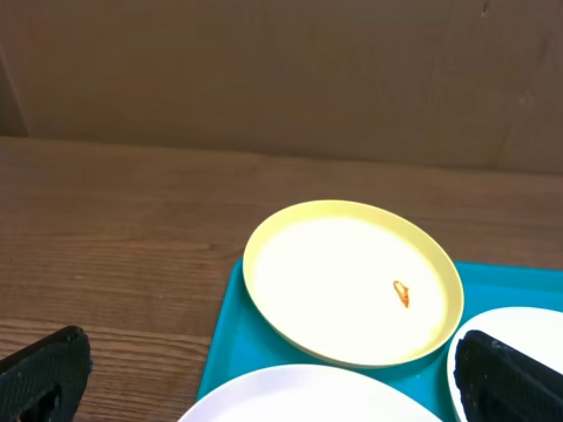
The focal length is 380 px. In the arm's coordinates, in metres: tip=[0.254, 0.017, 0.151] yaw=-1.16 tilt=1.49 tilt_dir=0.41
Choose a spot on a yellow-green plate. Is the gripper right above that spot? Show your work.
Yellow-green plate: at (352, 281)
Spot straight below the gripper: below the image
Error right in the image ≈ 0.080 m
Error up in the image ≈ 0.200 m
Image right, in the arm's axes = (cos(yaw), sin(yaw)) = (cos(-1.16), sin(-1.16)) = (0.399, -0.917)
Image up, in the arm's axes = (-sin(yaw), cos(yaw)) = (0.917, 0.399)
Move = error right × image right + error up × image up = 0.080 × (0.399, -0.917) + 0.200 × (0.917, 0.399) = (0.215, 0.006) m
New position = tip + move = (0.254, 0.017) + (0.215, 0.006) = (0.469, 0.023) m
Distance to move = √(0.215² + 0.006²) = 0.215 m
Lined up (within 0.02 m)? 0.215 ≥ 0.02, so no
